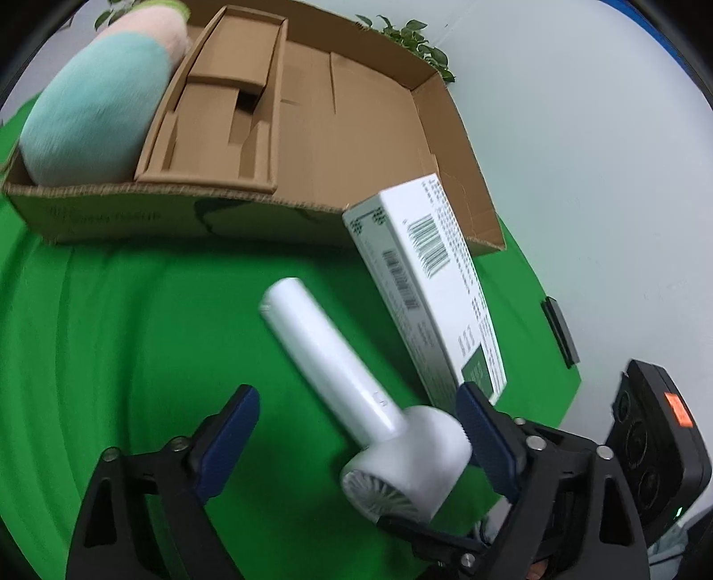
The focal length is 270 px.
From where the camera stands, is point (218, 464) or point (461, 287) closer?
point (218, 464)

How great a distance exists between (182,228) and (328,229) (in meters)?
0.103

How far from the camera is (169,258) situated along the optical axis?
0.487 ft

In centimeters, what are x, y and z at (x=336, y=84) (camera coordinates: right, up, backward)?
(-2.7, 30.5, -28.1)

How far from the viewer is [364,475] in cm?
12.5

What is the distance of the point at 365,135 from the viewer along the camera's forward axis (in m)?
0.291

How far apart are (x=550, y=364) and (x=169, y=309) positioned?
21.95 inches

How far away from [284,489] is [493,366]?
17.9 centimetres

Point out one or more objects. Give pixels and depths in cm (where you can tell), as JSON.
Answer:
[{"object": "folded cardboard insert", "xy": [223, 107], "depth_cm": 15.6}, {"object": "shallow brown cardboard tray", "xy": [450, 147], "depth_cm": 34.7}, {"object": "green label", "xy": [479, 370], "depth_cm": 18.6}, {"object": "straight handle", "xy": [357, 393], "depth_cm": 15.0}, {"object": "green cloth-covered table", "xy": [112, 335]}]

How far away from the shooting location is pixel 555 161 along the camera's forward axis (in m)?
0.530

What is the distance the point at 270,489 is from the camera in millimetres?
125

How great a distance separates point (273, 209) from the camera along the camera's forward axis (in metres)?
0.149

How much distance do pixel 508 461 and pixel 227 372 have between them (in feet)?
0.474

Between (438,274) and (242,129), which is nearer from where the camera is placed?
(438,274)

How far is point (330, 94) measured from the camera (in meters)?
0.273

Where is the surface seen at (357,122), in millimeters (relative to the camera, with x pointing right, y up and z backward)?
(2, 233, -288)

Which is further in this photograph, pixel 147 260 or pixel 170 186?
pixel 147 260

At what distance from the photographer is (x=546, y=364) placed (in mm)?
397
